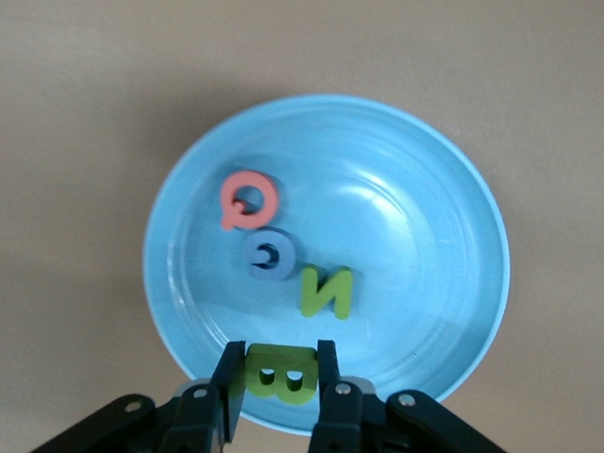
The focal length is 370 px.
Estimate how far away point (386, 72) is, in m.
0.19
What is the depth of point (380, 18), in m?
0.19
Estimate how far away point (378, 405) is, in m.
0.12
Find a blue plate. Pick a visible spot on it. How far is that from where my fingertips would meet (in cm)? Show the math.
Where the fingertips would meet: pixel (280, 361), depth ≈ 16.4 cm
Blue plate: pixel (384, 200), depth ≈ 20.3 cm
Ahead = object depth - fingertip depth = 20.3 - 16.4 = 3.9 cm
Right of the fingertips ≈ 5.5 cm
Down from the fingertips ≈ -7.5 cm
Total distance = √(ahead² + right² + down²) = √(3.9² + 5.5² + (-7.5)²) = 10.1 cm
